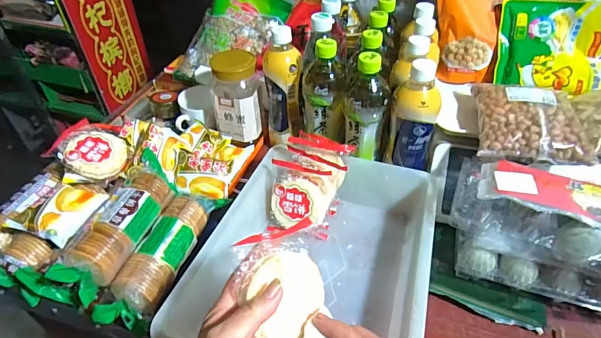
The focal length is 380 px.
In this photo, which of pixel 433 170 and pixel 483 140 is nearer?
pixel 483 140

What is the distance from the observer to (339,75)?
1.852 ft

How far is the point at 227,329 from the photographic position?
25.5 cm

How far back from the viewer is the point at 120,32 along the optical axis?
155.7cm

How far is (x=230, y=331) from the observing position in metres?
0.253

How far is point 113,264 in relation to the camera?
0.443 meters

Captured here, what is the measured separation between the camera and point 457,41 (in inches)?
24.76

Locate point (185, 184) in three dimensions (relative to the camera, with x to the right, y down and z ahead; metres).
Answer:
(-0.173, 0.023, 0.578)

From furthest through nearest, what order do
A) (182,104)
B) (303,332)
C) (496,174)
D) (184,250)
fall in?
(182,104) > (184,250) > (496,174) > (303,332)

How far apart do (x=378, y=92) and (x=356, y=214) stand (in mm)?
183

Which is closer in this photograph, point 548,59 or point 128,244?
point 128,244

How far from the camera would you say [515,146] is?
0.481 meters

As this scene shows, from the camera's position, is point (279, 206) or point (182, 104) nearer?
point (279, 206)

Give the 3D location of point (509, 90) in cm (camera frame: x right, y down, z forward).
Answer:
(29.6, -11.2, 53.8)

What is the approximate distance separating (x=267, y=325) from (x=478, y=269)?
0.296 m

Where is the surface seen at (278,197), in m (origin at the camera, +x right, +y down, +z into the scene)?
(-0.031, 0.039, 0.535)

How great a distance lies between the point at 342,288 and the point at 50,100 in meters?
1.743

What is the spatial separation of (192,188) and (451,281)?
381 mm

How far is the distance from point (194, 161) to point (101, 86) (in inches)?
45.87

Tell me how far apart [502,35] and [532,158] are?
0.790 ft

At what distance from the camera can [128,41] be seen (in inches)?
62.91

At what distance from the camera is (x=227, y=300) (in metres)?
0.292

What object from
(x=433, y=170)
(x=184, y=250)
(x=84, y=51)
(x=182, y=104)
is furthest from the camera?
(x=84, y=51)
